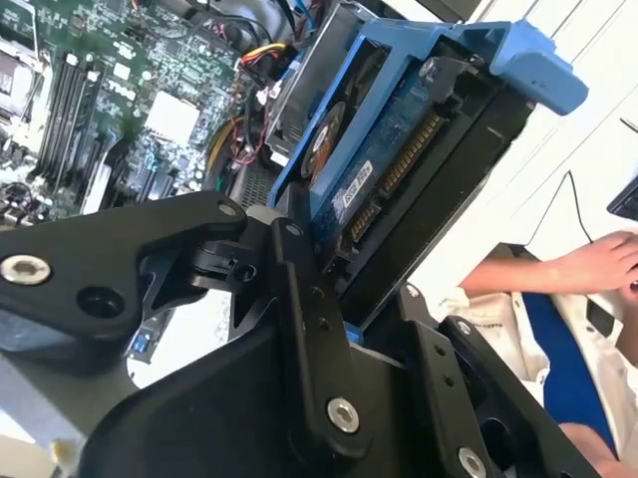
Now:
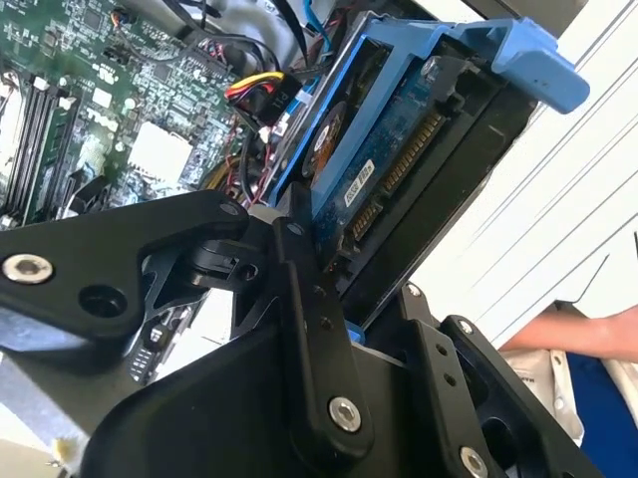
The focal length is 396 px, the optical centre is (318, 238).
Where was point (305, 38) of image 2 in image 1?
[294, 18]
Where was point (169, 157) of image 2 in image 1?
[180, 121]
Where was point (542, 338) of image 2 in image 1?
[498, 279]
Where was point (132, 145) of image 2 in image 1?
[147, 112]
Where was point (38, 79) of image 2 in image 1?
[70, 55]
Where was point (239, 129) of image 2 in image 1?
[238, 95]
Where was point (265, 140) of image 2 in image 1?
[263, 102]
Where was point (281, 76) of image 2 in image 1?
[283, 46]
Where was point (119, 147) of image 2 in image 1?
[136, 114]
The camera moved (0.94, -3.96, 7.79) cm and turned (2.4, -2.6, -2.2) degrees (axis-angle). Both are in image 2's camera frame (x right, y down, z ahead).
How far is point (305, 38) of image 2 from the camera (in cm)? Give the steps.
Match in image 1: (294, 18)
Lens distortion: small
With the camera's turn undone = (294, 18) rotated by (-2.4, 2.6, 2.2) degrees = (320, 39)
Disparity in x = 320 − 305 = 15 px
Pixels from centre = 320 − 318 = 2 px
Depth = (focal length × move right − pixels from centre × move ahead) ÷ disparity = (396 × 0.94 − 2 × 7.79) ÷ 15 = (372.24 − 15.58) ÷ 15 = 356.66 ÷ 15 = 23.8 cm
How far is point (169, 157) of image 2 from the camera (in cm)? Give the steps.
Match in image 1: (180, 121)
Lens distortion: small
With the camera's turn undone = (180, 121) rotated by (-2.4, 2.6, 2.2) degrees = (205, 136)
Disparity in x = 205 − 169 = 36 px
Pixels from centre = 205 − 318 = -113 px
Depth = (focal length × move right − pixels from centre × move ahead) ÷ disparity = (396 × 0.94 − (-113) × 7.79) ÷ 36 = (372.24 − (-880.27)) ÷ 36 = 1252.51 ÷ 36 = 34.8 cm
